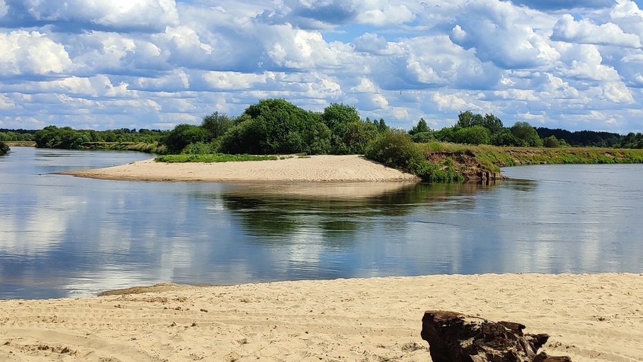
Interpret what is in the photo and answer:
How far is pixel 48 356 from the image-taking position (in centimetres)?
707

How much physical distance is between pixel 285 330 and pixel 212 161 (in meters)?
57.3

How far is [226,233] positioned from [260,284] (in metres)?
10.2

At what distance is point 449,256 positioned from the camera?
18.4 m

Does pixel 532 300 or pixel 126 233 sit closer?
pixel 532 300

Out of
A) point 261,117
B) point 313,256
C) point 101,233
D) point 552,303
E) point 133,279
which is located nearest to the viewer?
point 552,303

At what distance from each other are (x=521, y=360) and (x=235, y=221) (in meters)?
21.2

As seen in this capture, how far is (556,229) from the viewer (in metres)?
24.7

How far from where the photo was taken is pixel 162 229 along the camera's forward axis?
78.4 ft

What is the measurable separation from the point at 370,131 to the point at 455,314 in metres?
70.8

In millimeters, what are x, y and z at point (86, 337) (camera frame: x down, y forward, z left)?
(1577, 7787, 2374)

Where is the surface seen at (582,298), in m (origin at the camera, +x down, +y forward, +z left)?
(1.66, 10.55, -3.72)

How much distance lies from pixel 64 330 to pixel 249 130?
7009 centimetres

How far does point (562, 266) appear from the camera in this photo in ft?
54.9

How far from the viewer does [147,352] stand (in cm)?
723

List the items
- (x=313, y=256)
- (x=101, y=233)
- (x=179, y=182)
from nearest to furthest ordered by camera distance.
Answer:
(x=313, y=256) < (x=101, y=233) < (x=179, y=182)

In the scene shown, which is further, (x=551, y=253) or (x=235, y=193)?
(x=235, y=193)

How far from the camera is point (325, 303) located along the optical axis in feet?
33.5

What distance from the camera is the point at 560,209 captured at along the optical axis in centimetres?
3259

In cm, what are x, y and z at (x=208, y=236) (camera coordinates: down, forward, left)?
(160, 2199, 326)

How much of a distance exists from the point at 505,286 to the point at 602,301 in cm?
207

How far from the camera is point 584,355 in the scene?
7.15 m

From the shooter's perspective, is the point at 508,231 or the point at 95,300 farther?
the point at 508,231
